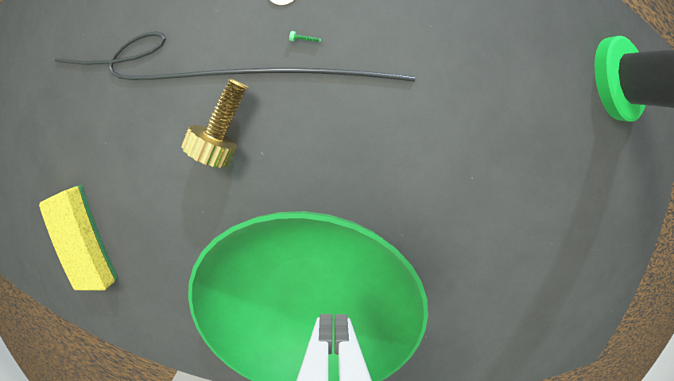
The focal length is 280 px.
Question: Test item: indicate whether the bolt near column 303, row 37 is located left or right of the gripper.
(A) right
(B) left
Answer: B

Question: Are my finger tips less than 0.066 m off from the bolt near column 211, row 138?
(A) Yes
(B) No
Answer: B

Question: How far ahead of the fingertips is the bolt near column 303, row 37, measured along the gripper's pointing direction?
(A) 0.032 m
(B) 0.058 m
(C) 0.106 m
(D) 0.191 m
Answer: C

